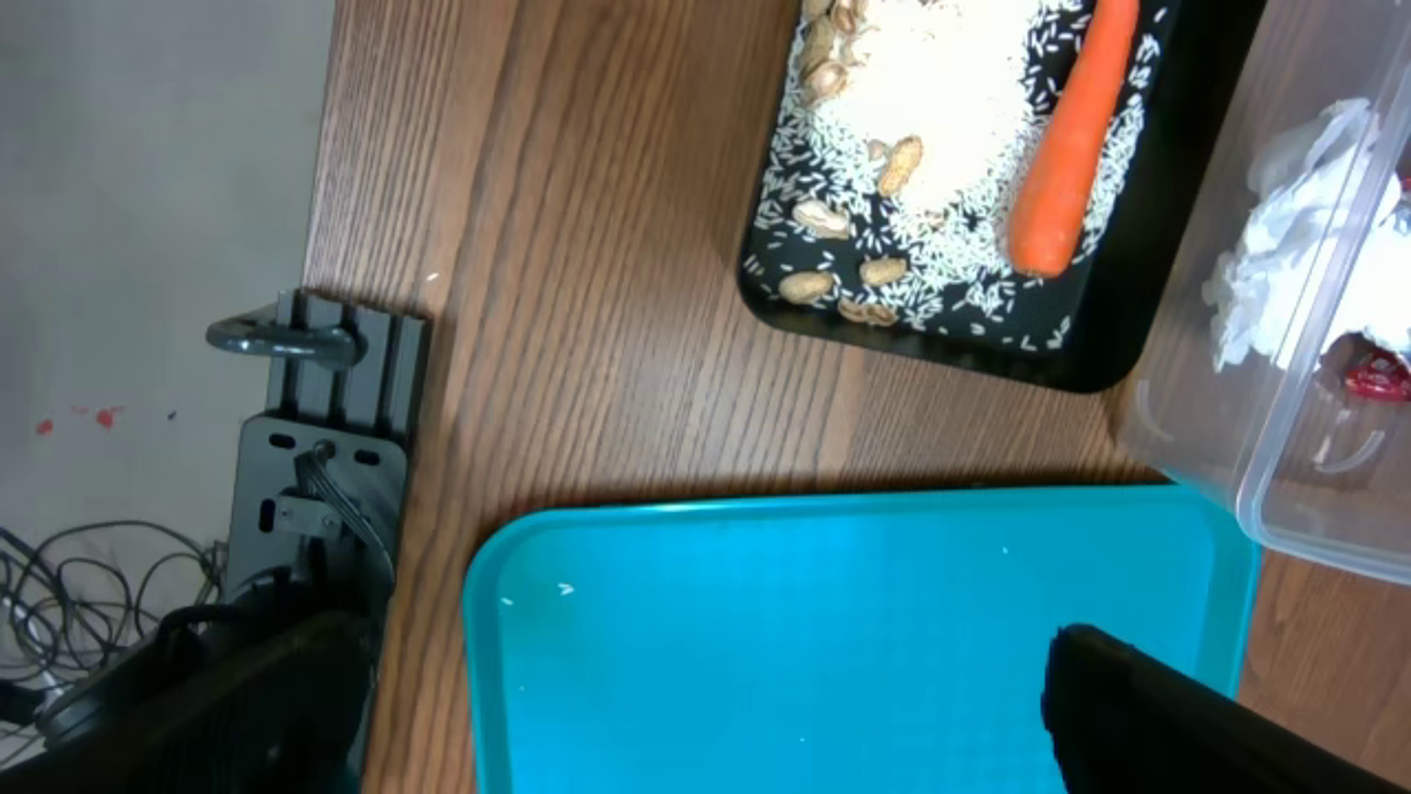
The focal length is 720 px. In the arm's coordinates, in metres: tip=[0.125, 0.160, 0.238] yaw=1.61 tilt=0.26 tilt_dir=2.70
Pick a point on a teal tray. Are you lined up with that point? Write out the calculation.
Teal tray: pixel (838, 640)
Where the gripper would land: (643, 351)
Offset right in the picture ≈ 0.102 m
Offset up in the picture ≈ -0.156 m
Picture right, in the arm's axes = (cos(yaw), sin(yaw)) = (cos(1.61), sin(1.61)) = (-0.039, 0.999)
Picture up, in the arm's axes = (-sin(yaw), cos(yaw)) = (-0.999, -0.039)
Move = offset right × picture right + offset up × picture up = 0.102 × (-0.039, 0.999) + (-0.156) × (-0.999, -0.039) = (0.152, 0.108) m
Goal = tip + move = (0.125, 0.160) + (0.152, 0.108) = (0.277, 0.268) m
Length of the move = √(0.152² + 0.108²) = 0.186 m
Lined up (within 0.02 m)? 0.186 ≥ 0.02, so no
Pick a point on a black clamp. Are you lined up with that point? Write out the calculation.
Black clamp: pixel (331, 420)
Where the gripper would land: (643, 351)
Offset right in the picture ≈ -0.135 m
Offset up in the picture ≈ -0.025 m
Picture right, in the arm's axes = (cos(yaw), sin(yaw)) = (cos(1.61), sin(1.61)) = (-0.039, 0.999)
Picture up, in the arm's axes = (-sin(yaw), cos(yaw)) = (-0.999, -0.039)
Move = offset right × picture right + offset up × picture up = -0.135 × (-0.039, 0.999) + (-0.025) × (-0.999, -0.039) = (0.030, -0.134) m
Goal = tip + move = (0.125, 0.160) + (0.030, -0.134) = (0.155, 0.026) m
Length of the move = √(0.030² + (-0.134)²) = 0.137 m
Lined up (within 0.02 m)? 0.137 ≥ 0.02, so no
